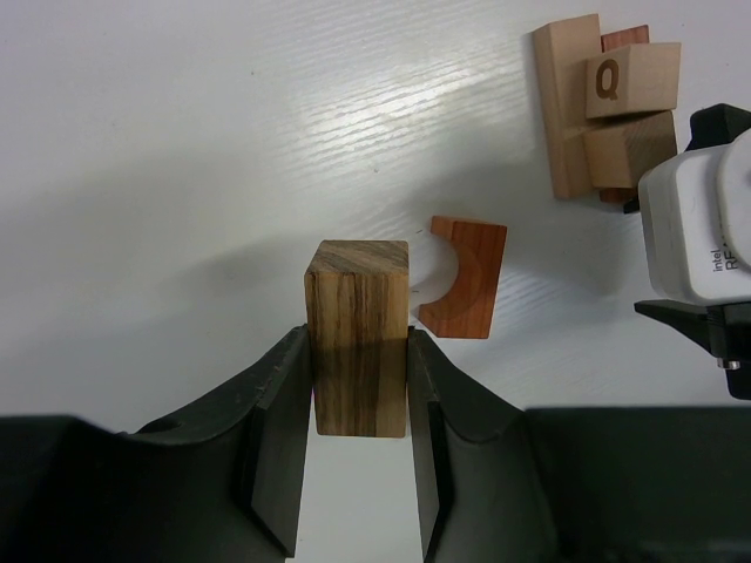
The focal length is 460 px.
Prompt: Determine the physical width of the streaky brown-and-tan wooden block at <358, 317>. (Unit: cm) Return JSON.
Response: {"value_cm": 2.9}

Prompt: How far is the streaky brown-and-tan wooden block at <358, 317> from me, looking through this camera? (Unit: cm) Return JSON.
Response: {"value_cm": 13.2}

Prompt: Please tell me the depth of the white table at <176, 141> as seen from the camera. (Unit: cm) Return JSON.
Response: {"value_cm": 20.8}

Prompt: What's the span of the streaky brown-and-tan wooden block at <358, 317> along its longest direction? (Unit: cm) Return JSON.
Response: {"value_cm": 6.3}

